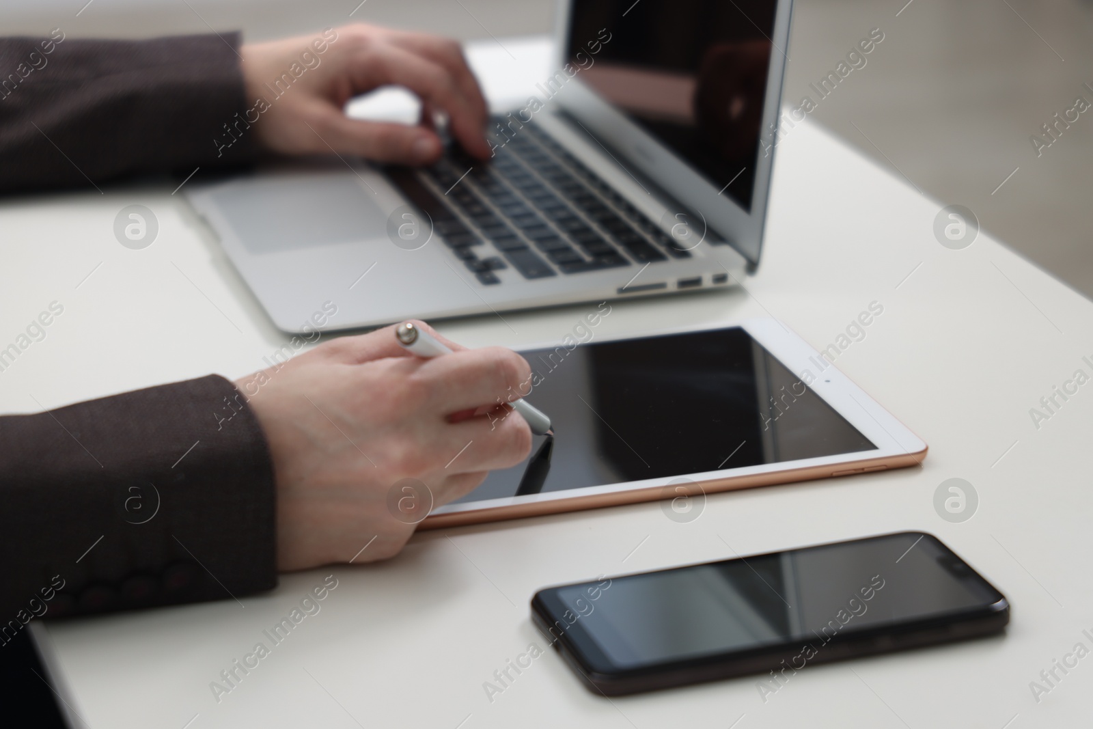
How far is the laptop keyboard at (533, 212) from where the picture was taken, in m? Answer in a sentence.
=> The range from the camera to the laptop keyboard at (533, 212) is 0.799 meters.
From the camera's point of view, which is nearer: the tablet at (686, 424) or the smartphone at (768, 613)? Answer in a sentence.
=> The tablet at (686, 424) and the smartphone at (768, 613) differ in depth, and the closer of them is the smartphone.
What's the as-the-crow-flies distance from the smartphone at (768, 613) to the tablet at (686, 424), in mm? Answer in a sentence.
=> From the smartphone at (768, 613) to the tablet at (686, 424) it is 118 millimeters.
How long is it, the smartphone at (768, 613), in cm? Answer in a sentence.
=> The overall length of the smartphone at (768, 613) works out to 14.4 centimeters.
